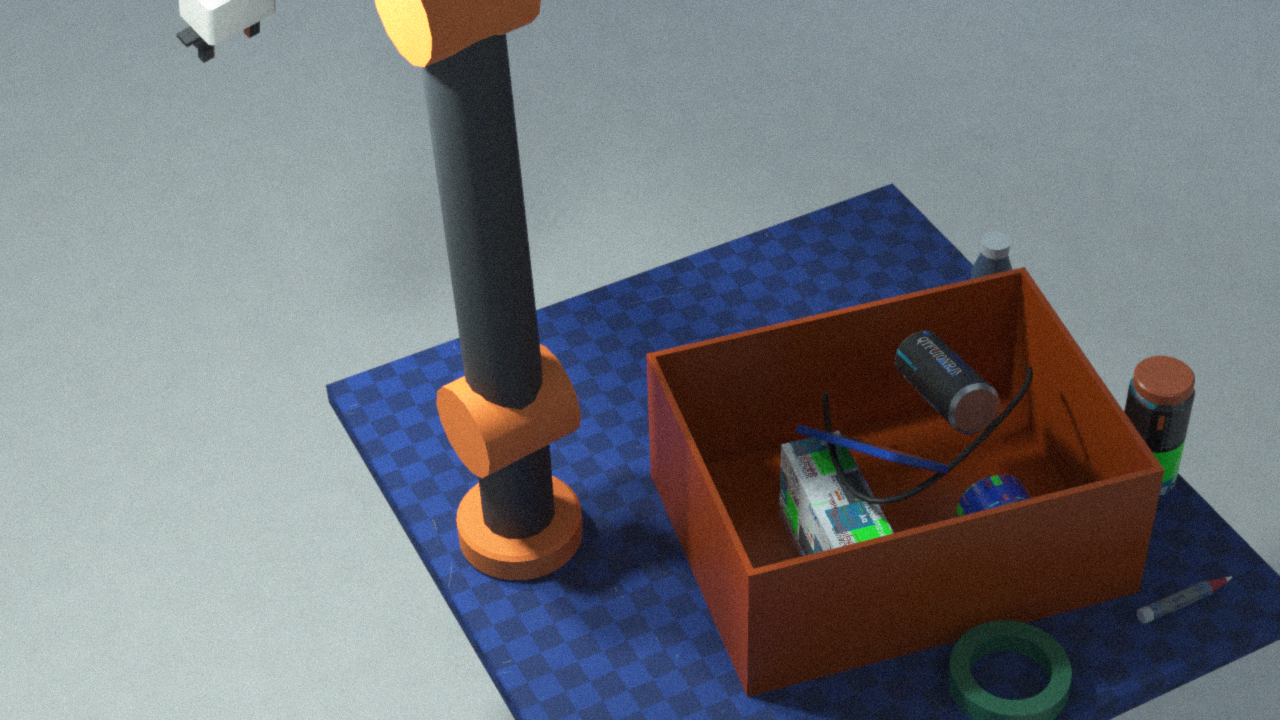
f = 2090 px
**Question:** How far is the marker at (1179, 600) from where the picture was taken, in feet?
**Answer:** 6.5 ft

**Question:** Check whether the distance from the camera to the phone at (872, 449) is below 15 ft. Return a boolean.
**Answer:** true

**Question:** Quick one: depth of the can at (947, 382), in feet?
**Answer:** 6.5 ft

**Question:** So how far away from us is the surface at (1274, 120) in this picture, in feet?
**Answer:** 13.2 ft

